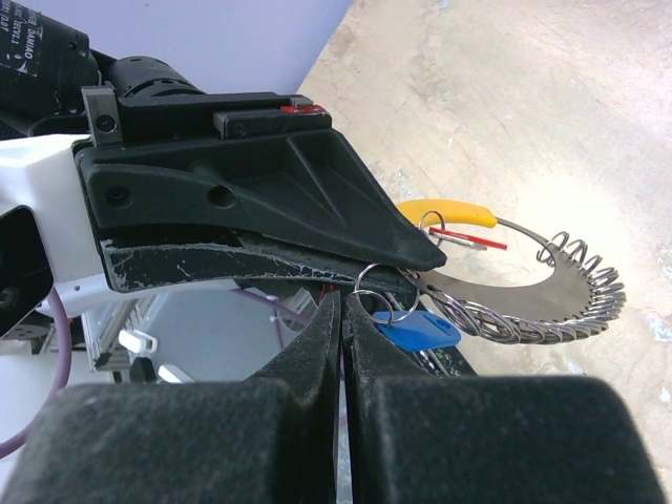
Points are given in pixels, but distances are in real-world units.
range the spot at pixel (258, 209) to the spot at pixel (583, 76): 0.361 metres
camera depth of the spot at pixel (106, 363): 1.164 metres
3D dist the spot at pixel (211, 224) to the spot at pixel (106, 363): 1.234 metres
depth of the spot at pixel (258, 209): 0.145 metres
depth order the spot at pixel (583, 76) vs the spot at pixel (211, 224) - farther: The spot at pixel (583, 76)
